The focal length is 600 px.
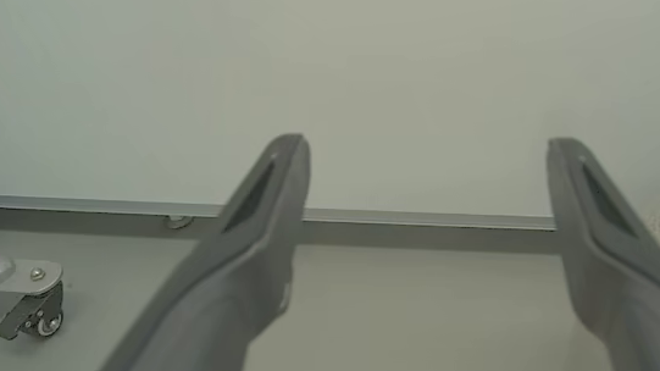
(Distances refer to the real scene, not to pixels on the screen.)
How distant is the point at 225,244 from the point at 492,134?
580 mm

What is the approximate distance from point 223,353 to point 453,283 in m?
0.677

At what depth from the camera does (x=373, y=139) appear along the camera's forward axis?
665 millimetres

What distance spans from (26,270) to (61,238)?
154mm

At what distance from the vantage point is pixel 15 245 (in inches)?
34.18

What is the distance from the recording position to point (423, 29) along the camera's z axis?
0.571 meters

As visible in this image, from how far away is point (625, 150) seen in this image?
2.010ft

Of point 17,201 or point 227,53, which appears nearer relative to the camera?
point 227,53

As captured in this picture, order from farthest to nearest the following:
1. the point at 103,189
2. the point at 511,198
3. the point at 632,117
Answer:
the point at 103,189 > the point at 511,198 > the point at 632,117

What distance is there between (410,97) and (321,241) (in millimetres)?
270

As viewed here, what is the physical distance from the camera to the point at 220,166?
0.727 metres

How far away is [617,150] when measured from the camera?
0.613 m

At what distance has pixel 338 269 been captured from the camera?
77.2 centimetres

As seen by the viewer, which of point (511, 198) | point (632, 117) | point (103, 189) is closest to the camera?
point (632, 117)

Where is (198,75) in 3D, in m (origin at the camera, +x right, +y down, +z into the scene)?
(-0.140, -0.119, 0.653)

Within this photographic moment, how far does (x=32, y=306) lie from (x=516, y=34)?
1.937ft

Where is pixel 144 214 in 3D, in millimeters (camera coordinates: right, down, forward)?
(-231, 34, 801)

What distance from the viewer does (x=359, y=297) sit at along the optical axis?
0.730 m

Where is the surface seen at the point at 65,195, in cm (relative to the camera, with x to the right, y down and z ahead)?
(-33.0, 1.0, 80.3)

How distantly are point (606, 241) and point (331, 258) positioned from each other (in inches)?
28.07

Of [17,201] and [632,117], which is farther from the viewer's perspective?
[17,201]

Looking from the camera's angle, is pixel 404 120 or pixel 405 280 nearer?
pixel 404 120

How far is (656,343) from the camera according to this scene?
0.069m
